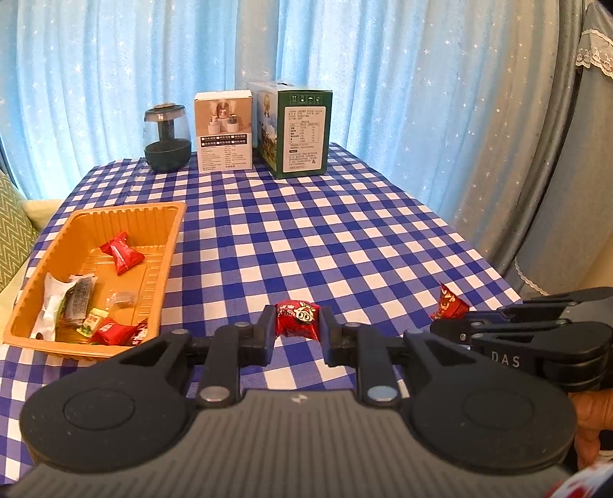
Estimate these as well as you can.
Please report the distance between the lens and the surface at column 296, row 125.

22.4 inches

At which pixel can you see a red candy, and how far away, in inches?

column 297, row 320, 5.7 inches

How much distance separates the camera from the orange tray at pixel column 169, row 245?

12.9 inches

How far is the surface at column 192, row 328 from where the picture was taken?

12.2 inches

